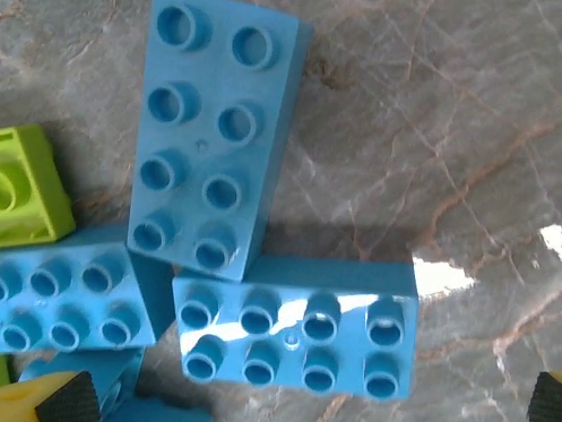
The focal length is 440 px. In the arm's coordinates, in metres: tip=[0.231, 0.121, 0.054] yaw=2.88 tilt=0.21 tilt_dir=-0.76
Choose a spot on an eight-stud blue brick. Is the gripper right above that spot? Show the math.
Eight-stud blue brick: at (297, 337)
Spot straight below the gripper: (326, 340)
Gap right in the picture ≈ -0.009 m
Gap up in the picture ≈ -0.001 m
Picture right, in the arm's axes = (cos(yaw), sin(yaw)) = (cos(2.88), sin(2.88)) = (-0.966, 0.259)
Picture up, in the arm's axes = (-sin(yaw), cos(yaw)) = (-0.259, -0.966)
Move = gap right * picture right + gap up * picture up = -0.009 * (-0.966, 0.259) + (-0.001) * (-0.259, -0.966) = (0.009, -0.001) m
Target = tip + move = (0.231, 0.121) + (0.009, -0.001) = (0.240, 0.120) m
Distance to move = sqrt(0.009^2 + (-0.001)^2) = 0.009 m
Lined up (within 0.02 m)? 0.009 < 0.02, so yes
